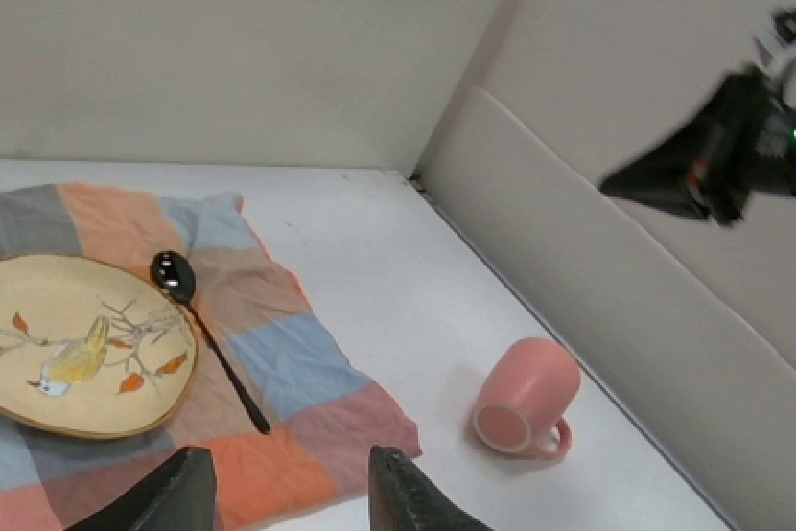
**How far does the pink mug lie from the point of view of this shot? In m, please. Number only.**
0.686

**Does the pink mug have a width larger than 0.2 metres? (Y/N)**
N

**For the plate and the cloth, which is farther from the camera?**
plate

